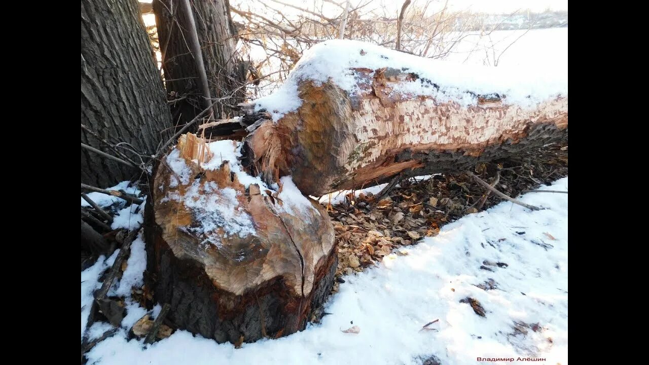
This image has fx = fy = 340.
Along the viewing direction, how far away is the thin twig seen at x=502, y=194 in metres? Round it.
1.3 metres.
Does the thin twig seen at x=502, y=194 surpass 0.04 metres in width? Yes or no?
No.
